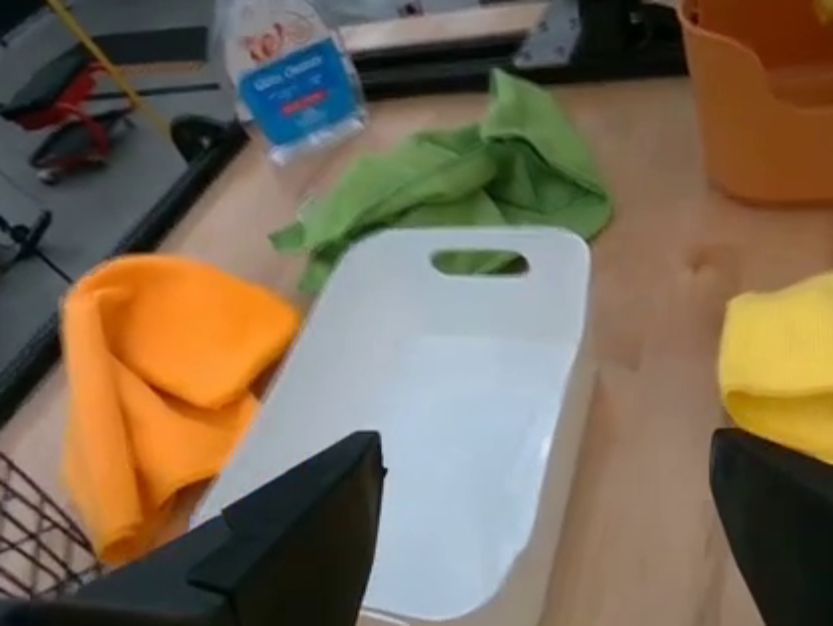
**what's the forward distance to the white tray at (436, 449) from the fingertips along the gripper's pointing direction**
around 22.1 cm

**Sideways distance, fingertips to the white tray at (436, 449)?**
left: 3.6 cm

